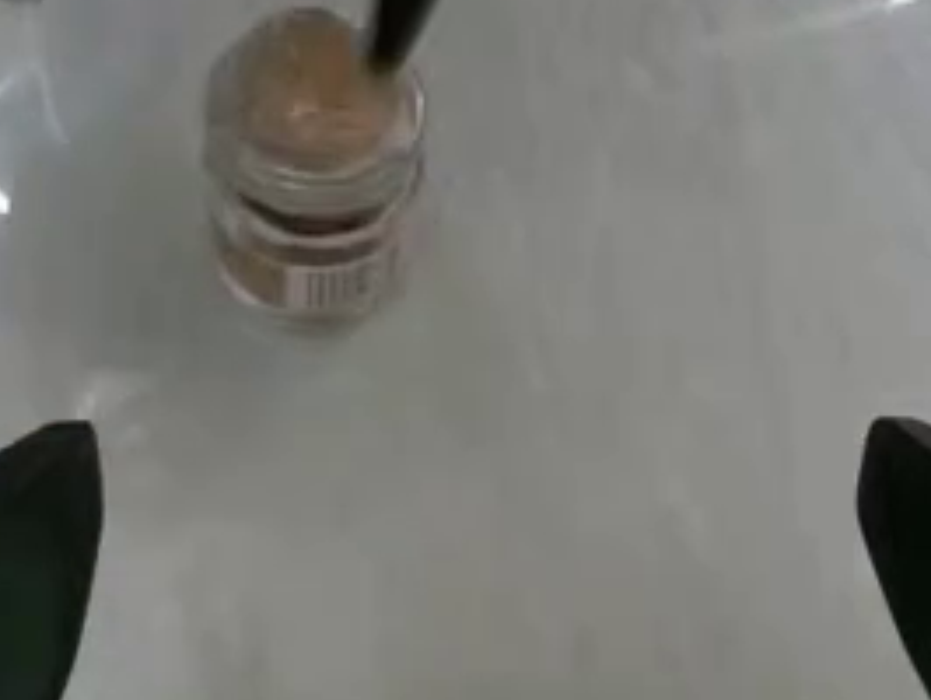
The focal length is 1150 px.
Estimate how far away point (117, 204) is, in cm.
24.5
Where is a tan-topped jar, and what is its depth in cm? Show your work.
Location: (309, 120)
Edges: (208, 166), (421, 166)
Apparent span = 421 - 208 = 213 px
True span ≈ 3.6 cm
Depth = focal length × true span / apparent span = 1150 × 3.6 / 213 = 19.4 cm
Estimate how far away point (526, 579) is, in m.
0.214
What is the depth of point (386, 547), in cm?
21.5
